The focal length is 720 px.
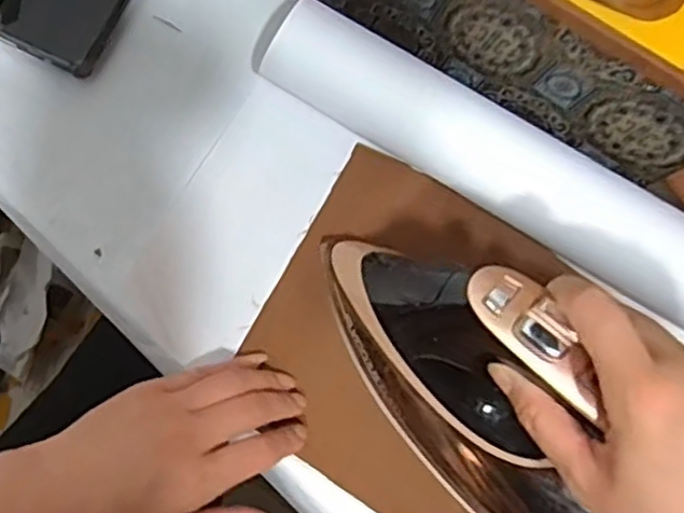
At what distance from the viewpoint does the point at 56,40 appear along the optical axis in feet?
1.44

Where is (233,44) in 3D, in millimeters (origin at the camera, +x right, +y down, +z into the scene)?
(-76, -146, 484)

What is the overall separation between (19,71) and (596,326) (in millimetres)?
359

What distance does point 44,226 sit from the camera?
43.8 cm

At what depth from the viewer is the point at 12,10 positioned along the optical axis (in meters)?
0.43

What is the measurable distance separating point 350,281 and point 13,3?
0.28 meters

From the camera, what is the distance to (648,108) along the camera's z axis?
43.3 centimetres

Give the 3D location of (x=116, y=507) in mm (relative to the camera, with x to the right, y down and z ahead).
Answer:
(-115, 125, 356)

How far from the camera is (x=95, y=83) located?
0.45m

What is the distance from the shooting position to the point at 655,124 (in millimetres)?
441

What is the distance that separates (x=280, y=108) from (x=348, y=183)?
0.07 metres

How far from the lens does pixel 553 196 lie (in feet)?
1.51

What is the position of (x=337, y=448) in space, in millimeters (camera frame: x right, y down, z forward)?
(-8, 114, 456)

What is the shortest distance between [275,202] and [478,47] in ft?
0.50

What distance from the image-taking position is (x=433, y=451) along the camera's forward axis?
0.43 metres

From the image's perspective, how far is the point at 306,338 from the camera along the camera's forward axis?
469mm
